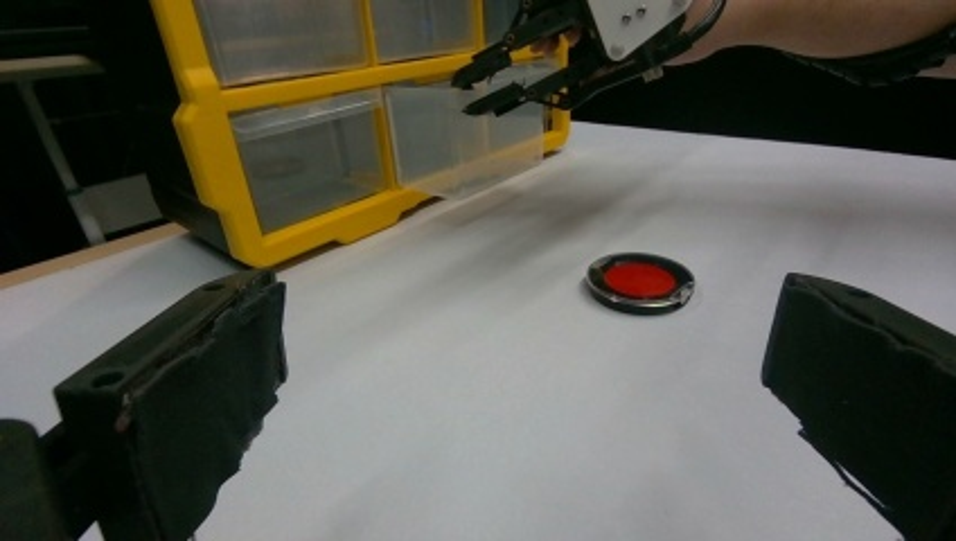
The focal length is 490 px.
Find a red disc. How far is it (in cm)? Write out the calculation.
Position in the image: (639, 280)
Edges: (605, 279), (675, 279)
Size in pixels = 675 − 605 = 70 px
Real size ≈ 4.0 cm
Depth = focal length × real size ÷ size in pixels = 490 × 4.0 ÷ 70 = 28.0 cm
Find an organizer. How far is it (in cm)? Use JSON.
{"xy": [316, 118], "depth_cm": 32.9}
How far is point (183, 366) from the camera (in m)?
0.07
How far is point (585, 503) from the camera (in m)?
0.17
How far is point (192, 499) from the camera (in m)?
0.07
